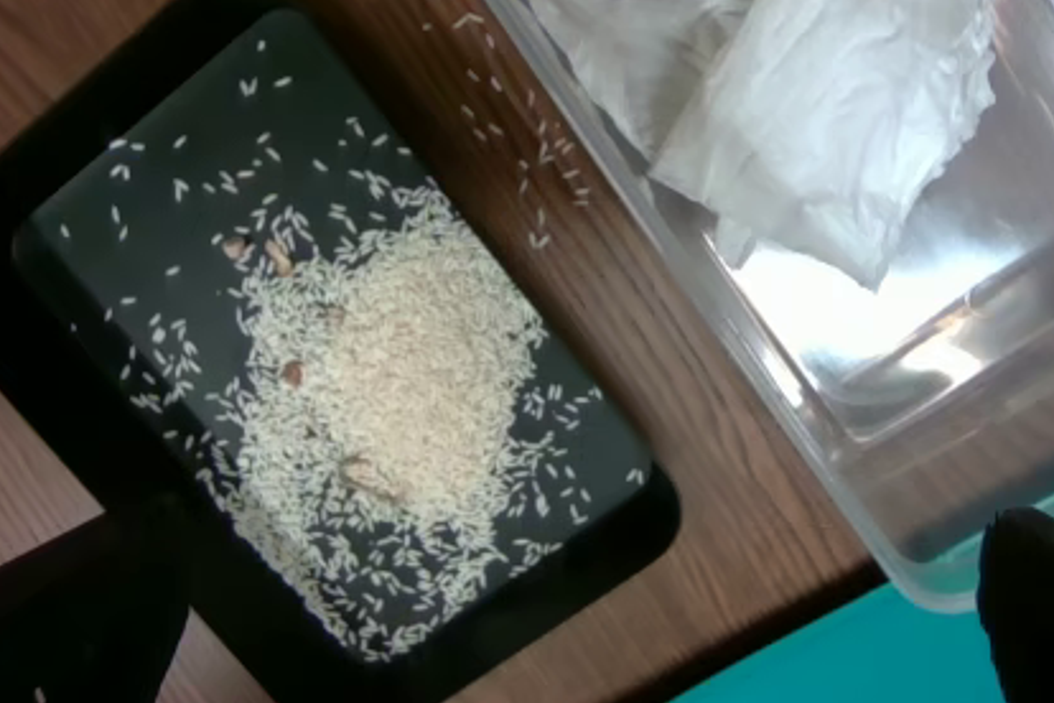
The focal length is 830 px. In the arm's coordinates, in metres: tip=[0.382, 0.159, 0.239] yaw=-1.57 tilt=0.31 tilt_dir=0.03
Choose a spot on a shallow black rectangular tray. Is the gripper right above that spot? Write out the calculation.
Shallow black rectangular tray: pixel (3, 284)
Going straight down, the gripper lands at: (595, 246)
Offset right in the image ≈ -0.246 m
Offset up in the image ≈ -0.018 m
Image right, in the arm's axes = (cos(yaw), sin(yaw)) = (cos(-1.57), sin(-1.57)) = (0.001, -1.000)
Image up, in the arm's axes = (-sin(yaw), cos(yaw)) = (1.000, 0.001)
Move = offset right * image right + offset up * image up = -0.246 * (0.001, -1.000) + (-0.018) * (1.000, 0.001) = (-0.018, 0.246) m
Target = tip + move = (0.382, 0.159) + (-0.018, 0.246) = (0.364, 0.405) m
Length of the move = sqrt((-0.018)^2 + 0.246^2) = 0.247 m
Lined up (within 0.02 m)? 0.247 >= 0.02, so no
